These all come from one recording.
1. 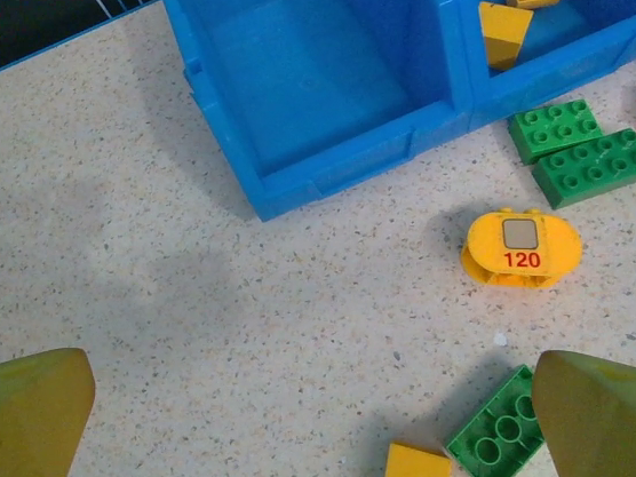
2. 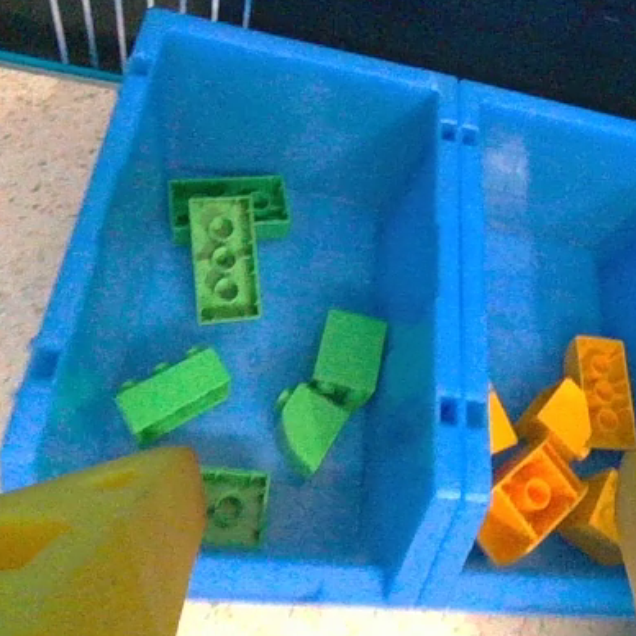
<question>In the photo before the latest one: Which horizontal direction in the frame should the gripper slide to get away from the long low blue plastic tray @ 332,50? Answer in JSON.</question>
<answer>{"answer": "left"}</answer>
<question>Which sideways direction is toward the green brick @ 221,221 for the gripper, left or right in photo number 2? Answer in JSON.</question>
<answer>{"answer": "left"}</answer>
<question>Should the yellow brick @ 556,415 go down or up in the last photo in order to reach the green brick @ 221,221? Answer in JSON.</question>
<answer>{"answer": "up"}</answer>
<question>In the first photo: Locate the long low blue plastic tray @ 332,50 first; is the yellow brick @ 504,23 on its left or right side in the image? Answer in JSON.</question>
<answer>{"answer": "right"}</answer>
